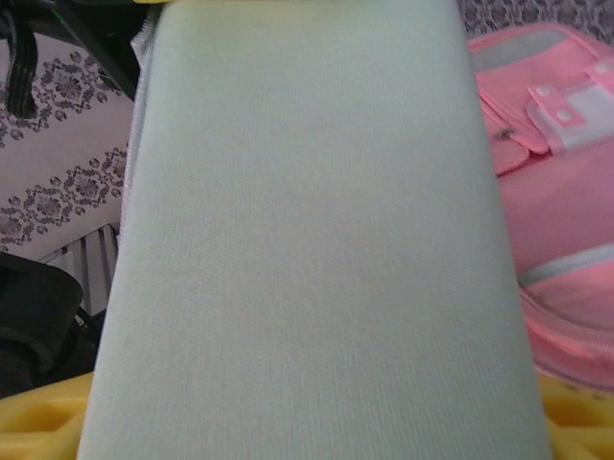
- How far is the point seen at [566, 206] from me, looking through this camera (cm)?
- 26.7 cm
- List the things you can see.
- There is a pale fabric pad, a pink bag, yellow plastic parts, some black objects and dark floral-patterned surfaces.
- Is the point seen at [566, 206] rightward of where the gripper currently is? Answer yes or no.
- yes
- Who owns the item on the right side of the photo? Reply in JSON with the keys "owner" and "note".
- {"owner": null, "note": "The photo doesn't show who owns the pink bag, so I can't tell."}
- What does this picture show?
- A pale, fabric-covered rectangular pad fills the middle of the view, with yellow plastic parts at the edges and a pink bag to the right.
